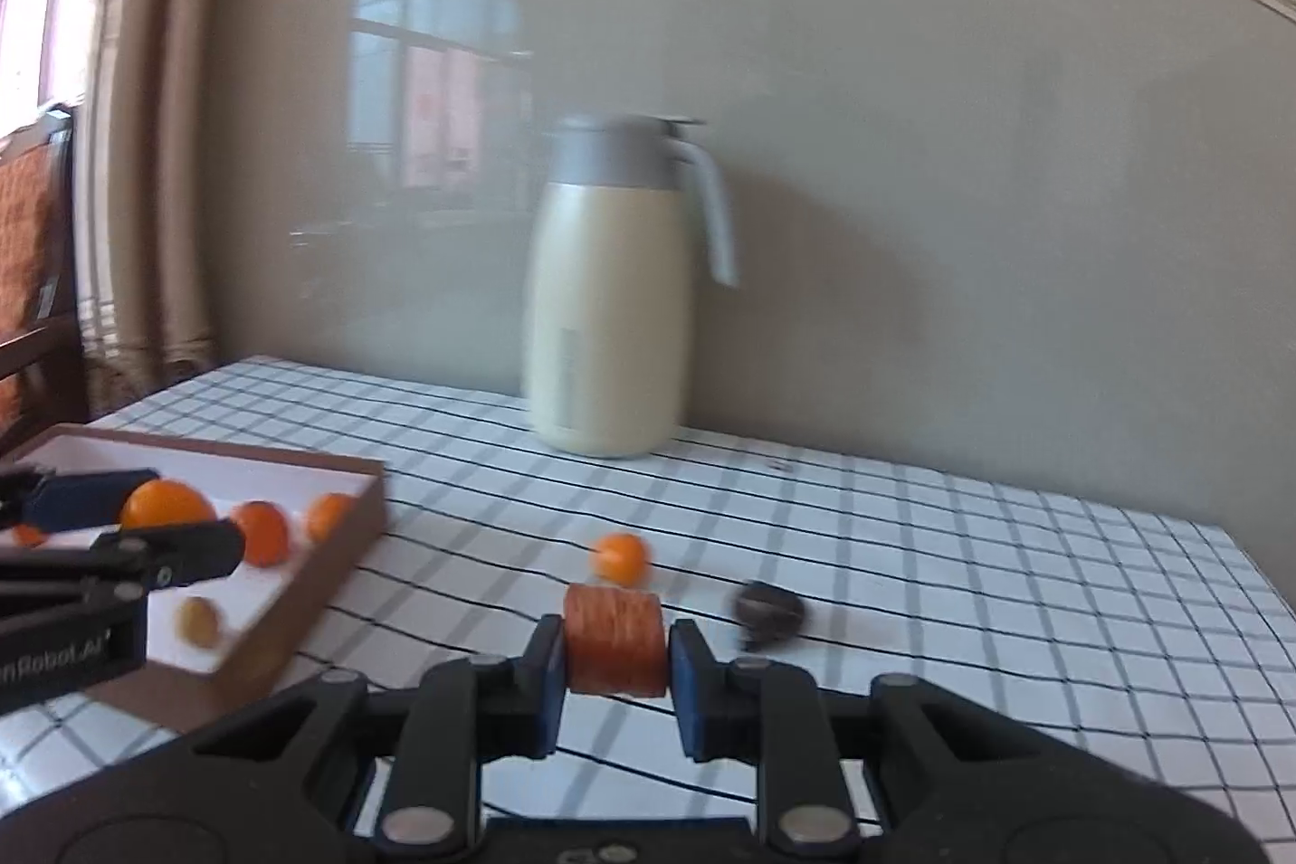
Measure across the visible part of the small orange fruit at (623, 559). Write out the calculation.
Actual size ≈ 3.4 cm
Opposite edges: (591, 555), (650, 564)
Apparent size = √((650 - 591)² + (564 - 555)²) = 60 px
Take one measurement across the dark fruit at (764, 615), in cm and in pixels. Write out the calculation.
Actual size ≈ 3.8 cm
Opposite edges: (734, 623), (807, 606)
Apparent size = √((807 - 734)² + (623 - 606)²) = 75 px
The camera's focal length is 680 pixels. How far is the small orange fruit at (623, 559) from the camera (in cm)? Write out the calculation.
Depth = focal length · actual size / apparent size = 680 · 3.4 / 60 = 38.5 cm
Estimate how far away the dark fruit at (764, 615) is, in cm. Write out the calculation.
Depth = focal length · actual size / apparent size = 680 · 3.8 / 75 = 34.5 cm
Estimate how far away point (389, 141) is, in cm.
63.6
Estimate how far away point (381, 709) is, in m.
0.086
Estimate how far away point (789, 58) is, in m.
0.491
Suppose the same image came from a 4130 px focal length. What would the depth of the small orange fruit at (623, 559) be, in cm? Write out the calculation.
Depth = focal length · actual size / apparent size = 4130 · 3.4 / 60 = 234.0 cm
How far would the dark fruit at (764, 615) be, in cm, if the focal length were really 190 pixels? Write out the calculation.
Depth = focal length · actual size / apparent size = 190 · 3.8 / 75 = 9.6 cm
